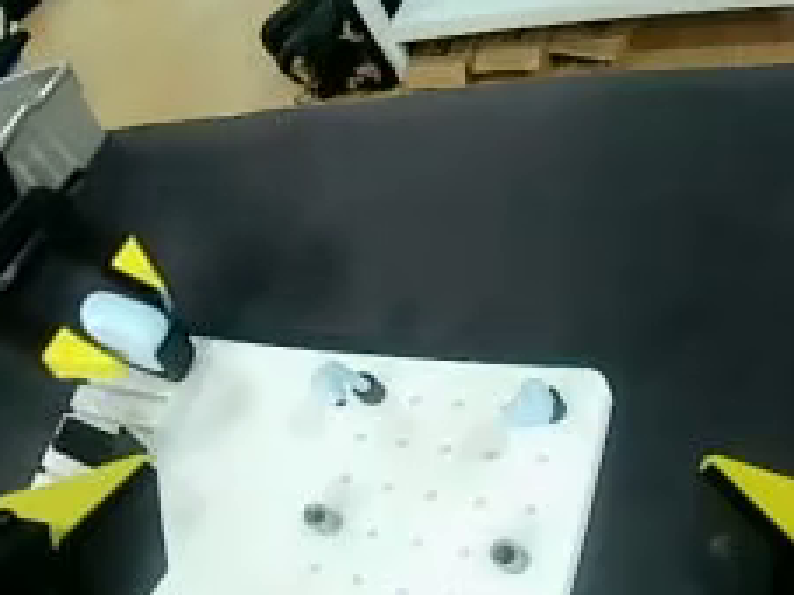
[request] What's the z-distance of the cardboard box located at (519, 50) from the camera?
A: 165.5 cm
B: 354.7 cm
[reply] A
